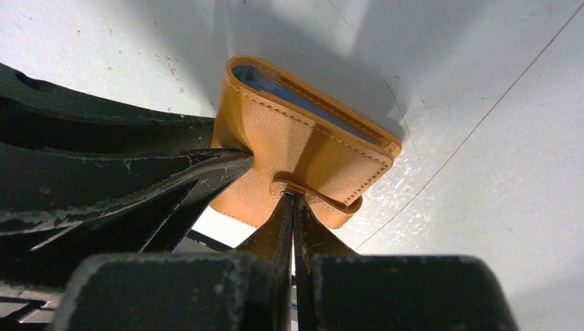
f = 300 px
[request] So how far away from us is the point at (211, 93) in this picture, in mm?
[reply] Approximately 140 millimetres.
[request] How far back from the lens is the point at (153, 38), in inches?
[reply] Estimated at 5.0 inches.
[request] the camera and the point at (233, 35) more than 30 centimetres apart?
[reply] No.
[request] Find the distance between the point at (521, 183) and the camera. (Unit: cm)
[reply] The camera is 11.6 centimetres from the point at (521, 183).
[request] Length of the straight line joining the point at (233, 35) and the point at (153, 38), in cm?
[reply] Estimated: 4.1 centimetres.
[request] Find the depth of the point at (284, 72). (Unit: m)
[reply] Maybe 0.116 metres.
